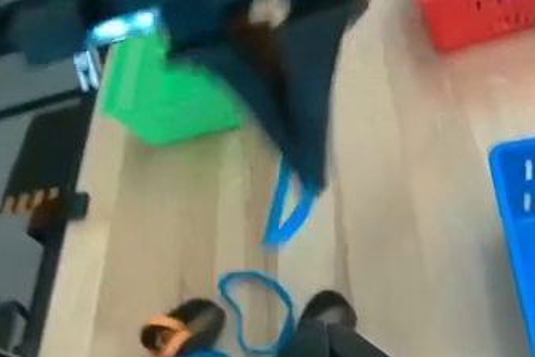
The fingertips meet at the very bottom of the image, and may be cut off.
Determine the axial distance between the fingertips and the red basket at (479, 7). Roughly 30cm ahead of the tips.
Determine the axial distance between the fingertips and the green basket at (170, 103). Roughly 31cm ahead of the tips.
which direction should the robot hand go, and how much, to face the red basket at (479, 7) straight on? Shift it 13cm to the right and 9cm up.
